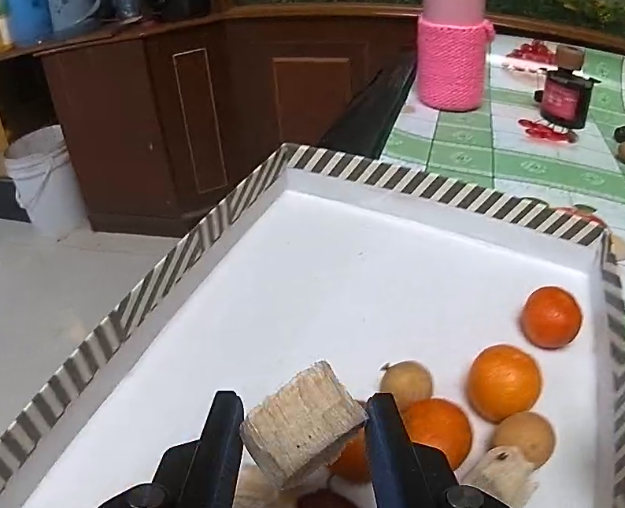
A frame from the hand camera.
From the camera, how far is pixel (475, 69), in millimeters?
480
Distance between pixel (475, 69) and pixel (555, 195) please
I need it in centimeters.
19.1
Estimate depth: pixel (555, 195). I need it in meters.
0.365
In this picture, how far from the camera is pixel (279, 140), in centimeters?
153.0
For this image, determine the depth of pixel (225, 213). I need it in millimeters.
269
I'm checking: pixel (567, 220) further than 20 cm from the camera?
Yes
